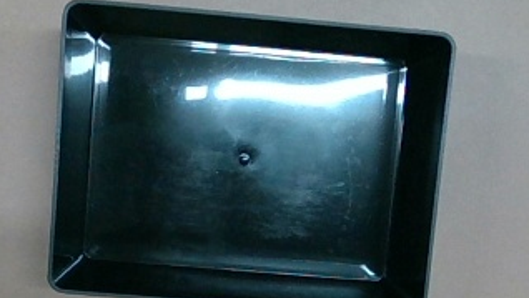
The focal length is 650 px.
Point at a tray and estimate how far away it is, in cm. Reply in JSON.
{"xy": [248, 158], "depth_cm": 63.8}
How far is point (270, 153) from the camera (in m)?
0.638
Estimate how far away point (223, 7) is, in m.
0.625
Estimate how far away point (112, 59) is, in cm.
62.6
